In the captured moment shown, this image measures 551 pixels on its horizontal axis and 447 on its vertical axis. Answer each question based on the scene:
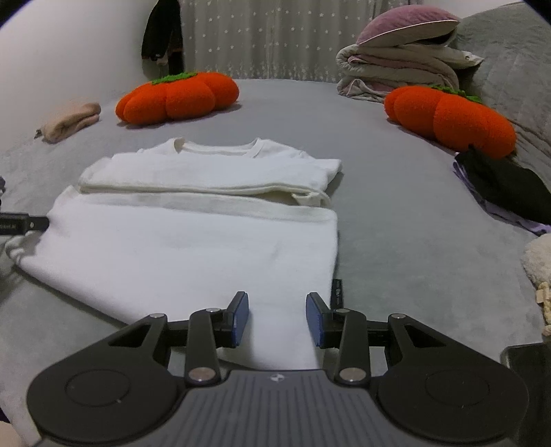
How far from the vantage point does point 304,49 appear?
1.916m

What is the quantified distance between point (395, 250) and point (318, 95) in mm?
858

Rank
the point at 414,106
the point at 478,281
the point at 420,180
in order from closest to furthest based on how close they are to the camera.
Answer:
the point at 478,281 → the point at 420,180 → the point at 414,106

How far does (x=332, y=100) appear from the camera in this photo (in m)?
0.789

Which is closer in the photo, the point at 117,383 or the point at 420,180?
the point at 117,383

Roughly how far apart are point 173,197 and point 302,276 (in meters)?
0.166

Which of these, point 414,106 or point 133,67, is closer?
point 414,106

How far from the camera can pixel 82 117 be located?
0.643 meters

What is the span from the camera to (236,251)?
0.206 m

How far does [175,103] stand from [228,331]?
2.040 ft

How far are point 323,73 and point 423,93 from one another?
201.8 cm

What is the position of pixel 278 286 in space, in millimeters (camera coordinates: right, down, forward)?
(1, 34, 177)

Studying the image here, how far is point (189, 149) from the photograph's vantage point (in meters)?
0.392

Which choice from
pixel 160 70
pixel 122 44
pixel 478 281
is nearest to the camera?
pixel 478 281

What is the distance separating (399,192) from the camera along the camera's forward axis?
11.99 inches

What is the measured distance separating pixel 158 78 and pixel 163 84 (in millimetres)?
2401

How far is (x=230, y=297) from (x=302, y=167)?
199mm

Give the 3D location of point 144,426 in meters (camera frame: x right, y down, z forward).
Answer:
(-0.026, 0.037, 0.035)

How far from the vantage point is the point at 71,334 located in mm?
144

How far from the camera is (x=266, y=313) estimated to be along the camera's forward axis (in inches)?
6.06

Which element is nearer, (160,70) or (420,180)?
(420,180)

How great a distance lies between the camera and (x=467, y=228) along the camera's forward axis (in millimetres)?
247

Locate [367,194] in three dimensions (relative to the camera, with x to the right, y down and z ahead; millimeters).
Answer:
(112, -54, 298)
